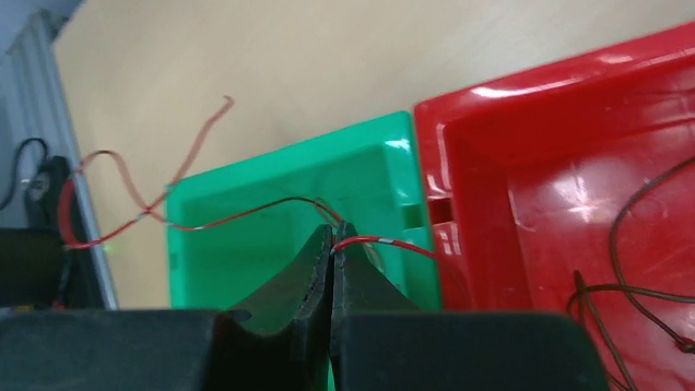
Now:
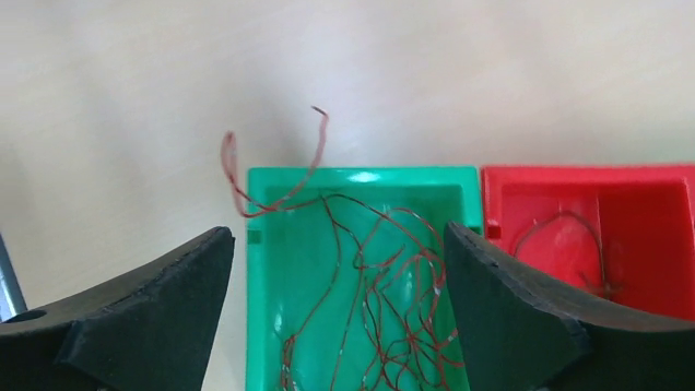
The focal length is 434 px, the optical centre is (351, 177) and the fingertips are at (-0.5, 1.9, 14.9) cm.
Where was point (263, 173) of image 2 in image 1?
[181, 186]
